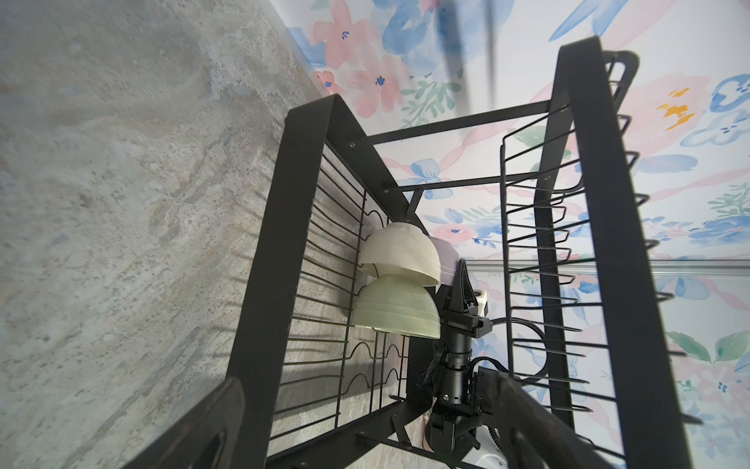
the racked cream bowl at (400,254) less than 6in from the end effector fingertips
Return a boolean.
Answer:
False
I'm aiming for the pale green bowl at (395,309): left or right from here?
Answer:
Right.
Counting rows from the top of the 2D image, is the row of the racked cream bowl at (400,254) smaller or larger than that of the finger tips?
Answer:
Smaller.
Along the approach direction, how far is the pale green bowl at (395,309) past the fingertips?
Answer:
16.0cm.
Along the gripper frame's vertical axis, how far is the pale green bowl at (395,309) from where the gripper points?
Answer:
Down: 10.5cm.
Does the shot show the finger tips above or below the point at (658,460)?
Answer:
Above.
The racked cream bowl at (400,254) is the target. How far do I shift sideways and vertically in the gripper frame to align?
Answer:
Right: 3.5cm / down: 6.4cm.
